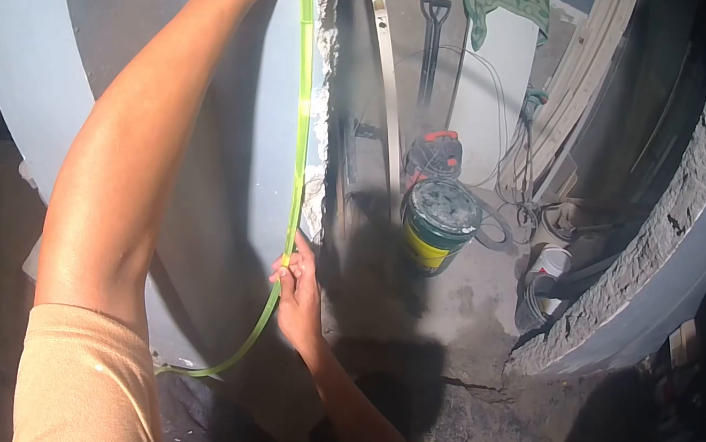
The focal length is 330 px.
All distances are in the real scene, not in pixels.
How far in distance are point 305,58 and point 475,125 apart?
4.783 ft

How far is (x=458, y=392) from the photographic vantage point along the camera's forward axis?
980 millimetres

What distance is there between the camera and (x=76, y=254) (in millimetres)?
138

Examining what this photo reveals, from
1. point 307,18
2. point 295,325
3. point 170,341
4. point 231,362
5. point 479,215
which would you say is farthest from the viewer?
point 479,215

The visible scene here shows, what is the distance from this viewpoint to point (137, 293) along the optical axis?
18.4 cm

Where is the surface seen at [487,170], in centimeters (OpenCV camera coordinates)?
(75.9, -26.2, 170.4)

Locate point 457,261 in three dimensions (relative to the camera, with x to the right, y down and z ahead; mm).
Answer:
(483, 184, 1440)

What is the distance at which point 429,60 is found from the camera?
1.518 metres

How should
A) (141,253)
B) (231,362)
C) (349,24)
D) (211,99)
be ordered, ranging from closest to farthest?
(141,253) → (211,99) → (231,362) → (349,24)

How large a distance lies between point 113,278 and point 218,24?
0.207 m

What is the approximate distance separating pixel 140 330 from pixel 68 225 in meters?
0.083

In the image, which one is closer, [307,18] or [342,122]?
[307,18]

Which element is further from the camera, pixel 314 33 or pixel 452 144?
pixel 452 144

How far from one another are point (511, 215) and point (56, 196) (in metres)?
1.826

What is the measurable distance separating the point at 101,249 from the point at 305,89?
0.934ft

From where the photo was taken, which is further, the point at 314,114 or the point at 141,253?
the point at 314,114

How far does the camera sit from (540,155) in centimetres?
158.1

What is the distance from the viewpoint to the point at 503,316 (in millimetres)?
1233

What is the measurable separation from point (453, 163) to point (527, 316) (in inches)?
28.34

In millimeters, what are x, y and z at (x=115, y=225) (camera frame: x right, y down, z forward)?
(-139, 4, 158)

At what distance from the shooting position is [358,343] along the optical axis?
114.0cm

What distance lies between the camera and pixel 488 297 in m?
1.291

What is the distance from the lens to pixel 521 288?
51.84 inches
